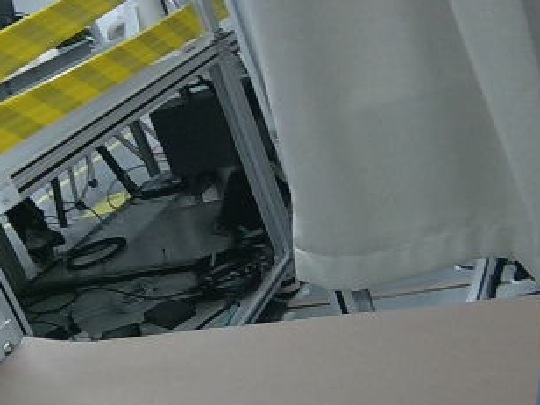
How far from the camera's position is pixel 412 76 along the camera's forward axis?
3.357 feet

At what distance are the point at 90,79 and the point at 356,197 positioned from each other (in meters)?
0.969

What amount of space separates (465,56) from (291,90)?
0.686ft

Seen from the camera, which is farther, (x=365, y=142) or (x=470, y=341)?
(x=365, y=142)

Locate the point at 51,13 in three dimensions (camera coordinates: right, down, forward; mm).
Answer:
(-473, -409, 1771)

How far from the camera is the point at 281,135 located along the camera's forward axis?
1067 mm

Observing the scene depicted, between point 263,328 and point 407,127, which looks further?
point 407,127

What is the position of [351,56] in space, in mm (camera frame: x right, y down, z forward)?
(100, -179, 1036)

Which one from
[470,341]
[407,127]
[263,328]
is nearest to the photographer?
[470,341]

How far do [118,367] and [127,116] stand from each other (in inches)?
56.56

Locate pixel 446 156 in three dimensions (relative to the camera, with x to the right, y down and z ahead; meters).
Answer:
(0.220, -0.056, 1.045)

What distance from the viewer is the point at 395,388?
0.399 meters

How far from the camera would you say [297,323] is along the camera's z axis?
49.4cm

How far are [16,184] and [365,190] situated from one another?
754 mm

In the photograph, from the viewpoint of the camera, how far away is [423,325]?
446 mm

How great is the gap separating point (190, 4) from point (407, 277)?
4.770ft

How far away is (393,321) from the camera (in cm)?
46.0

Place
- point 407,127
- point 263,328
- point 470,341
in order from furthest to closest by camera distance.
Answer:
point 407,127 → point 263,328 → point 470,341

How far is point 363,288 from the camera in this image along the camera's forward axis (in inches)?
44.29

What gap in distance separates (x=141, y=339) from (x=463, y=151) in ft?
2.008

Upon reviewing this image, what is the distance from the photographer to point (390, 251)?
3.626ft

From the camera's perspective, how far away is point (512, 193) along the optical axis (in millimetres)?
1009
